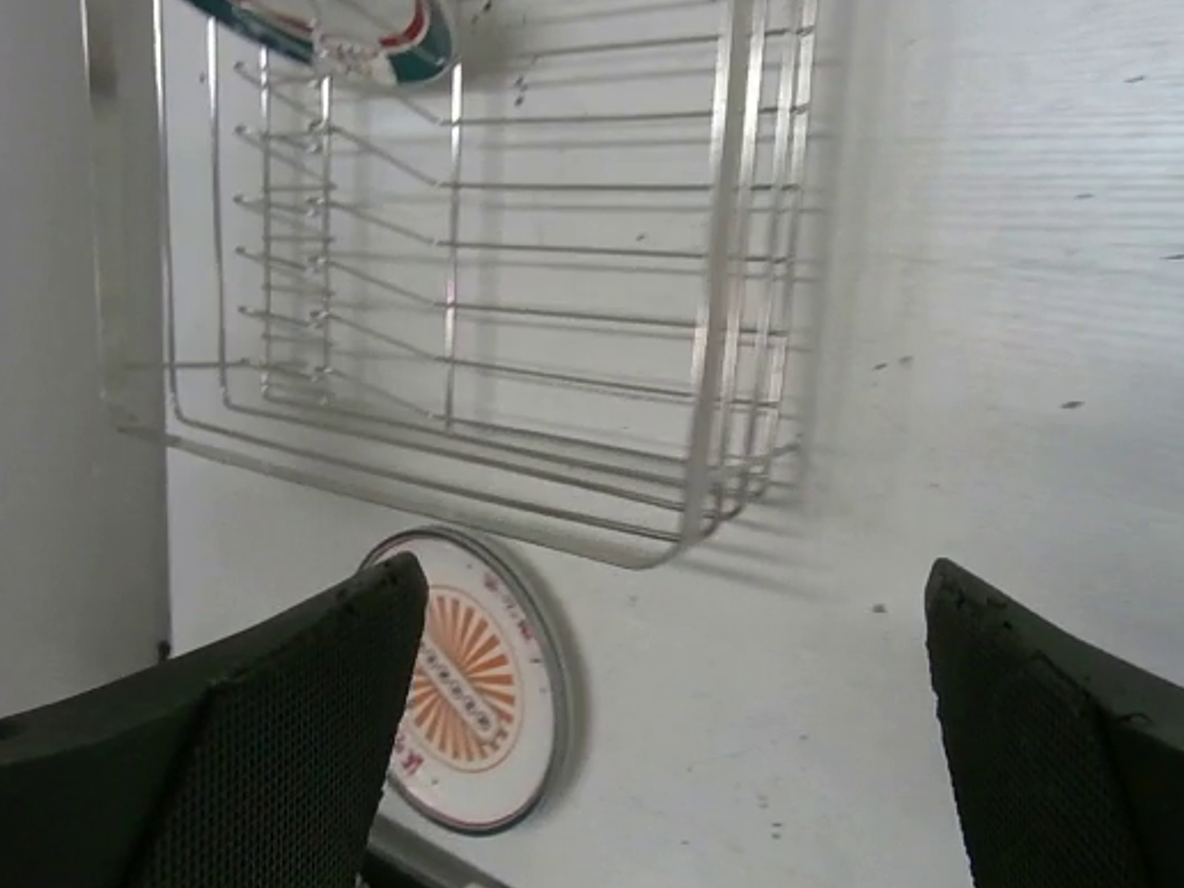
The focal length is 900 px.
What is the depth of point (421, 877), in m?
0.58
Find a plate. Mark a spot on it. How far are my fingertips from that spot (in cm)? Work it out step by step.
Where the fingertips would meet: at (671, 579), depth ≈ 14.9 cm
Plate: at (483, 746), depth ≈ 52.0 cm
Ahead = object depth - fingertip depth = 52.0 - 14.9 = 37.1 cm
Right of the fingertips ≈ -12.5 cm
Down from the fingertips ≈ 13.9 cm
Distance = √(ahead² + right² + down²) = √(37.1² + (-12.5)² + 13.9²) = 41.5 cm
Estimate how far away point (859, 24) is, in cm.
36.4
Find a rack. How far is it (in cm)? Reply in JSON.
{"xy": [487, 299], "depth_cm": 48.9}
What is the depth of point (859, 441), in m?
0.39
